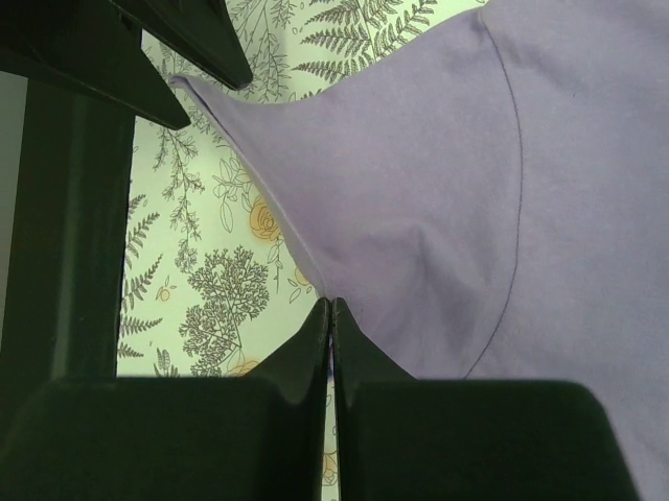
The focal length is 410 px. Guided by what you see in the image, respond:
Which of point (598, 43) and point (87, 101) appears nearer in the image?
point (598, 43)

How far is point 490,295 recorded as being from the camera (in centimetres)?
19.7

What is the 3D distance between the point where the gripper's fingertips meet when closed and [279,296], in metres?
0.097

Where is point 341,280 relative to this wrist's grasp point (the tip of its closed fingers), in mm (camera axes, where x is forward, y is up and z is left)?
(69, 6, -5)

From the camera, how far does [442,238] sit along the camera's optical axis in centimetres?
20.7

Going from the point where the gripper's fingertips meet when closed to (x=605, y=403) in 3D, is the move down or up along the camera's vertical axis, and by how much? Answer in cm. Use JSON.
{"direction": "down", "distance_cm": 4.5}

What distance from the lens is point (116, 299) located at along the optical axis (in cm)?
28.6

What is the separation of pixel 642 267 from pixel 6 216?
442mm

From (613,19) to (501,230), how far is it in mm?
113

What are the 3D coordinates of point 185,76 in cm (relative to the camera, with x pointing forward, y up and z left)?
(27.8, 12.2, 10.2)

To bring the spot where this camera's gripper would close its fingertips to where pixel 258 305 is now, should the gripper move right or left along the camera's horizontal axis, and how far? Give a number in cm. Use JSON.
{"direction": "left", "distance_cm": 4.4}

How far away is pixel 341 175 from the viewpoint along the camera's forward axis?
9.14 inches

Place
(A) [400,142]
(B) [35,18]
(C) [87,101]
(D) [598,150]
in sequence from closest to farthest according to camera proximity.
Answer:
(B) [35,18] → (D) [598,150] → (A) [400,142] → (C) [87,101]

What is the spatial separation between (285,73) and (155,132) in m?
0.106

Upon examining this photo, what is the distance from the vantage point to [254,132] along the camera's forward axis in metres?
0.253

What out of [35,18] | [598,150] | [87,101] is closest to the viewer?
[35,18]

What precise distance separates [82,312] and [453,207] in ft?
0.881

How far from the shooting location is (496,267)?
0.648 feet

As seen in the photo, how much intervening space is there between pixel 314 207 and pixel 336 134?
45 mm

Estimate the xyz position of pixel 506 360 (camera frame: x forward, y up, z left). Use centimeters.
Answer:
(19.1, -4.9, -8.0)

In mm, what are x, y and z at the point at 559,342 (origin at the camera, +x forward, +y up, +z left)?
(184, -40, -102)

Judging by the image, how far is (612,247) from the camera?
0.182 metres

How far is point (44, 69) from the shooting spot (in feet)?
0.542

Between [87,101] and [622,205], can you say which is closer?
[622,205]

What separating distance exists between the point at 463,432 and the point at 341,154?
215 mm

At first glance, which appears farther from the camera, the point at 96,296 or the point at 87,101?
the point at 87,101

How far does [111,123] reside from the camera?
308mm
